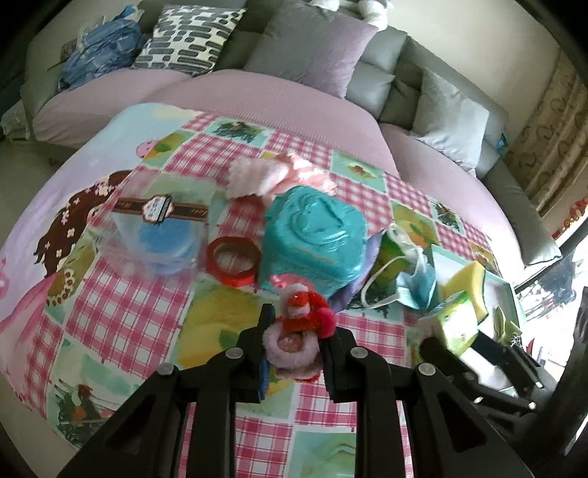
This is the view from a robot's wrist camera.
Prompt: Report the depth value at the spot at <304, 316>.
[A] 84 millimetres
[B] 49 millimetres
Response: [A]

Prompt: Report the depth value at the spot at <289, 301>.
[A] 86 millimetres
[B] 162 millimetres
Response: [A]

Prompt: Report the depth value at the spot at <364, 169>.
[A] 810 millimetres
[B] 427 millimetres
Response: [B]

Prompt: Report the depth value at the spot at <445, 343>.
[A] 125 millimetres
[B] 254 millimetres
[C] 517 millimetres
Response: [A]

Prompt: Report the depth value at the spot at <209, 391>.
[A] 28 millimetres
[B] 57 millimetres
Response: [B]

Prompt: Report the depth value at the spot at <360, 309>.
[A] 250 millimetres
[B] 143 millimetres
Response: [A]

